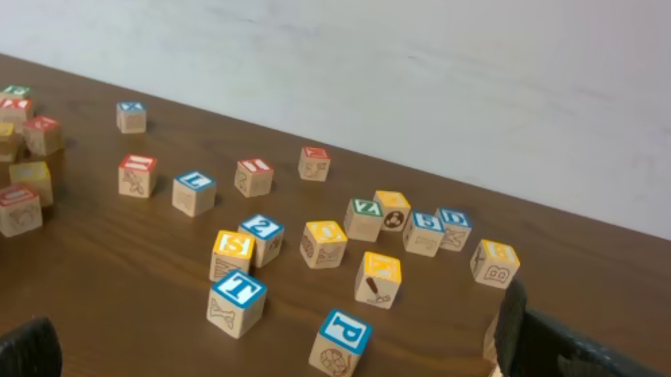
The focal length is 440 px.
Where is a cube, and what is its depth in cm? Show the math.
Pixel: (259, 225)
Opposite edges: (255, 216), (274, 258)
Size in the image = sqrt((274 - 255)^2 + (258 - 216)^2) = 46 px
True size: about 4.0 cm
Distance = focal length * true size / size in the image = 440 * 4.0 / 46 = 38.3 cm
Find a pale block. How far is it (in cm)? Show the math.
Pixel: (496, 263)
Opposite edges: (489, 285), (500, 243)
Size in the image = sqrt((500 - 489)^2 + (285 - 243)^2) = 43 px
True size: about 4.1 cm
Distance = focal length * true size / size in the image = 440 * 4.1 / 43 = 42.0 cm
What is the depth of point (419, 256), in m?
0.433
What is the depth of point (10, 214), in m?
0.341
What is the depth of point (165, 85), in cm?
66.0
